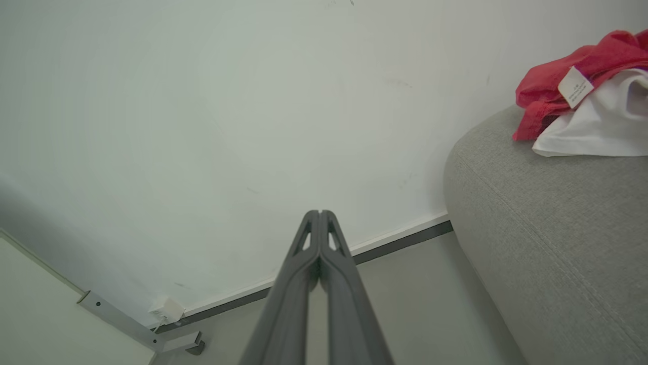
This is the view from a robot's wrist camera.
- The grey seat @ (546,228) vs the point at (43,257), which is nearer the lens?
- the grey seat @ (546,228)
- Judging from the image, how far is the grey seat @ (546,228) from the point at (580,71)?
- 15.2 centimetres
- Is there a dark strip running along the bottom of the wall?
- Yes, there is.
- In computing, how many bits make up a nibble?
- Four bits
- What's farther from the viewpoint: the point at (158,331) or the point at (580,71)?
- the point at (158,331)
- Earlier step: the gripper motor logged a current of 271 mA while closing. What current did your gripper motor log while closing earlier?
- 271 mA
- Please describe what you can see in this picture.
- My gripper points toward a pale wall and floor, with red and white fabric lying on a rounded grey upholstered piece of furniture to the right.
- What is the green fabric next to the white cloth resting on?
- The fabric is red, and it's on grey upholstery.
